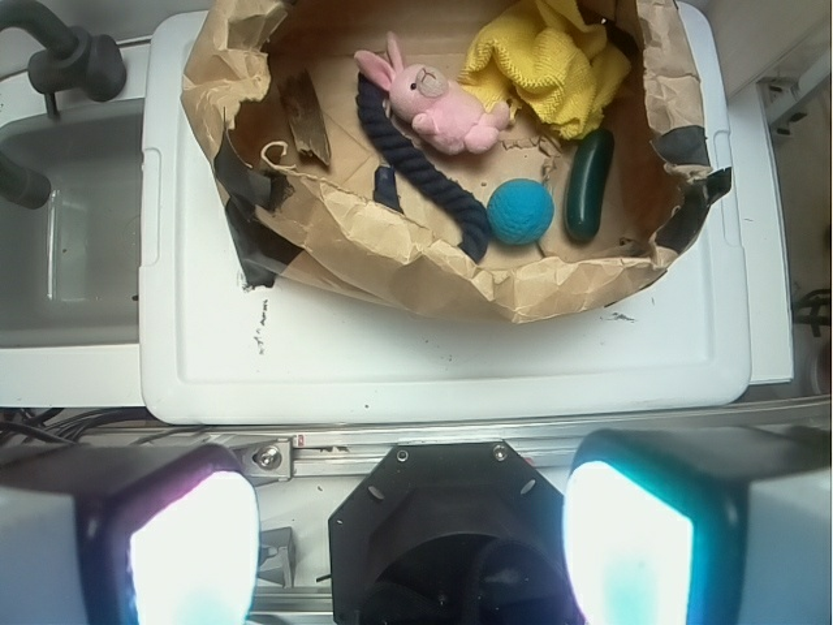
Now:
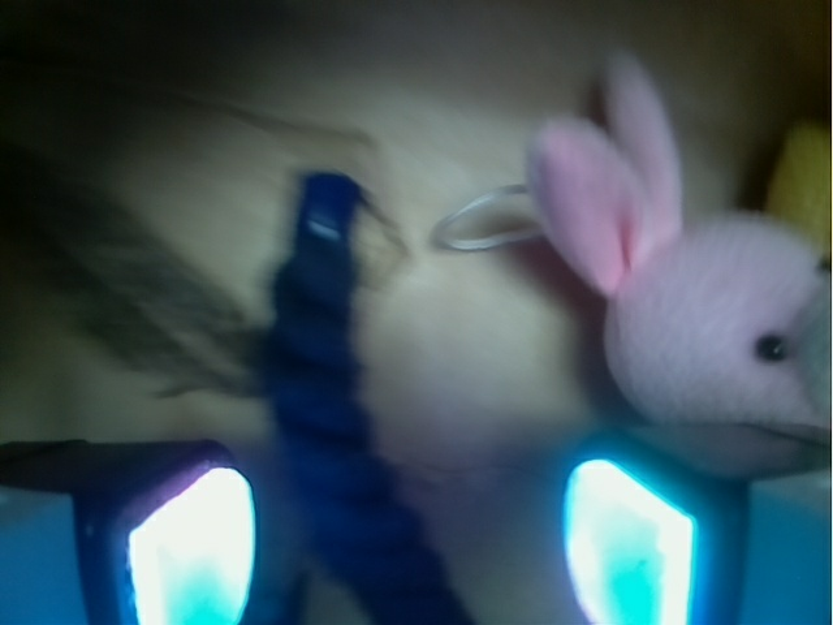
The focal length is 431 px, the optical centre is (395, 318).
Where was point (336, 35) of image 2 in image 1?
[369, 26]
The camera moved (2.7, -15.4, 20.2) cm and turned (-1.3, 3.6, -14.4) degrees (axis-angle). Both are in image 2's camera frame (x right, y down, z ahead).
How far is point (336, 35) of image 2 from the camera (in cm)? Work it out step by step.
Match in image 1: (369, 26)
Lens distortion: too large to triangulate
Estimated depth ≈ 7.9 cm
